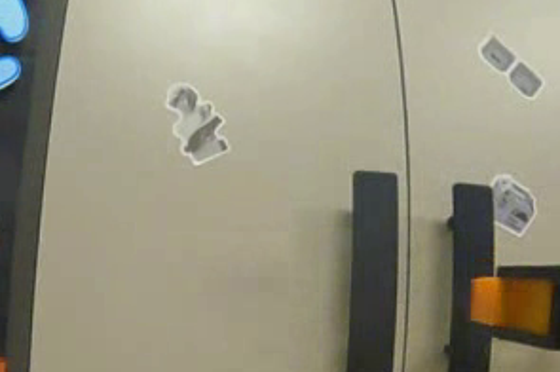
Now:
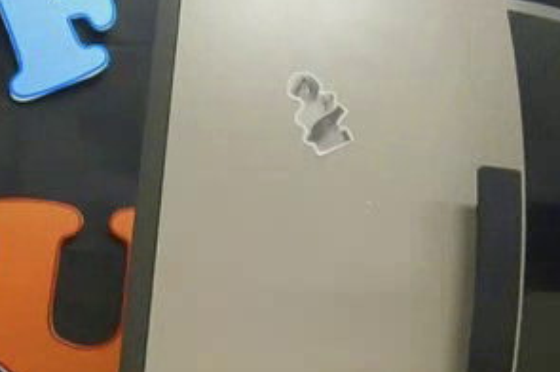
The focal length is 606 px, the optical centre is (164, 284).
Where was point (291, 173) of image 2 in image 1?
[168, 183]
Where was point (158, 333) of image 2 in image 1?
[40, 340]
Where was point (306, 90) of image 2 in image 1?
[184, 101]
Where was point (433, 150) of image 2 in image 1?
[311, 158]
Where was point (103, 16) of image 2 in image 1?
[15, 27]
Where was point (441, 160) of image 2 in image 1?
[318, 167]
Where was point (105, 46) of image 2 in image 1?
[16, 58]
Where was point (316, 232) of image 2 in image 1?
[192, 240]
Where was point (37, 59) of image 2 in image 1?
out of view
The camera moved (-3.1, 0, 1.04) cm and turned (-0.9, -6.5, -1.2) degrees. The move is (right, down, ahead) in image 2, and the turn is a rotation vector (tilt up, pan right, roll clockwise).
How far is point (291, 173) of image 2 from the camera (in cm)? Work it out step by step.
Match in image 1: (168, 183)
Lens distortion: too large to triangulate
Depth ≈ 36.0 cm
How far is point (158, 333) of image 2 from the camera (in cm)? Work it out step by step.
Match in image 1: (40, 340)
Lens distortion: too large to triangulate
Depth ≈ 36.5 cm
